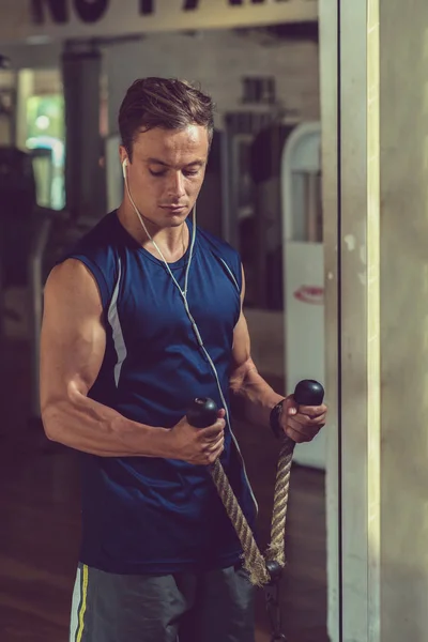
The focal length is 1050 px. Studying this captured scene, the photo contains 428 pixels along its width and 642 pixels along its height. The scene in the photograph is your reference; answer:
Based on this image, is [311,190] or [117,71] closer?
[311,190]

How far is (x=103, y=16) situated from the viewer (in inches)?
213

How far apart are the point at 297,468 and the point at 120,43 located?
7354 millimetres

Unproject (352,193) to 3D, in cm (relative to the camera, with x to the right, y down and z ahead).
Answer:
(30, -28, 227)

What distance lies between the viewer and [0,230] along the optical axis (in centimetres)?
887

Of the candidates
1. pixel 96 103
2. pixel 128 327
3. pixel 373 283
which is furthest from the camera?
pixel 96 103

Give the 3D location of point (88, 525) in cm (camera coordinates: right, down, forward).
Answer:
(-20, 33, 171)

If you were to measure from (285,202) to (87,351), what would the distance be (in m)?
3.25

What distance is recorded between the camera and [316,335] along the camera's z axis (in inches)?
184

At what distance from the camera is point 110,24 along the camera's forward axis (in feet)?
17.7

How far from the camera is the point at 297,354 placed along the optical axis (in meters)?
4.74

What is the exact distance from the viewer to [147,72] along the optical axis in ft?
36.1

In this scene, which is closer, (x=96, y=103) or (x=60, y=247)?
(x=60, y=247)

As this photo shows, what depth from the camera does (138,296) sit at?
1.58 meters

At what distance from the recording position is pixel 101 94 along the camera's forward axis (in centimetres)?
1033

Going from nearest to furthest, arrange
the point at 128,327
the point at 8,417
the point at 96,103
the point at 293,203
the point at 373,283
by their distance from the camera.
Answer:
the point at 128,327
the point at 373,283
the point at 293,203
the point at 8,417
the point at 96,103

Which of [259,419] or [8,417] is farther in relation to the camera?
[8,417]

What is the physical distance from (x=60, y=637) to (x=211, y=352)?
179cm

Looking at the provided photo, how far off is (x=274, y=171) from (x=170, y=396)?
22.6 feet

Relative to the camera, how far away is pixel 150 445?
154 centimetres

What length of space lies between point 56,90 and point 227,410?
38.2ft

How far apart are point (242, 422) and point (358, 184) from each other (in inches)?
142

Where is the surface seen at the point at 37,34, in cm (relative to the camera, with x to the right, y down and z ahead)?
(-94, -153, 562)
